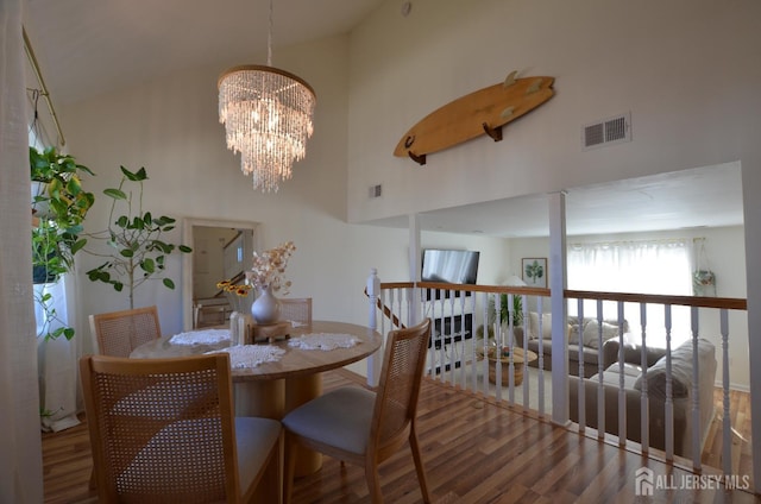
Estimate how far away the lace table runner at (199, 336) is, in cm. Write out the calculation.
Edge pixels: (169, 339), (230, 335)
Real span ~ 33.9 cm
Apparent span = sqrt((230 - 169)**2 + (339 - 335)**2) = 61 px
Focal length ~ 330 px
Distance = focal length * real span / apparent span = 330 * 33.9 / 61 = 183.4 cm
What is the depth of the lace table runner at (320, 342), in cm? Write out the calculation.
Edge pixels: (288, 341), (361, 341)
Real span ~ 38.1 cm
Apparent span = 361 - 288 = 73 px
Distance = focal length * real span / apparent span = 330 * 38.1 / 73 = 172.2 cm
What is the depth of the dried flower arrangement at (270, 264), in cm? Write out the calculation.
Edge pixels: (284, 243), (284, 294)
Real span ~ 28.4 cm
Apparent span = 294 - 243 = 51 px
Distance = focal length * real span / apparent span = 330 * 28.4 / 51 = 183.8 cm
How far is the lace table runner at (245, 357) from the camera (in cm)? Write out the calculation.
Edge pixels: (206, 353), (284, 350)
Real span ~ 34.6 cm
Apparent span = sqrt((284 - 206)**2 + (353 - 350)**2) = 78 px
Distance = focal length * real span / apparent span = 330 * 34.6 / 78 = 146.4 cm
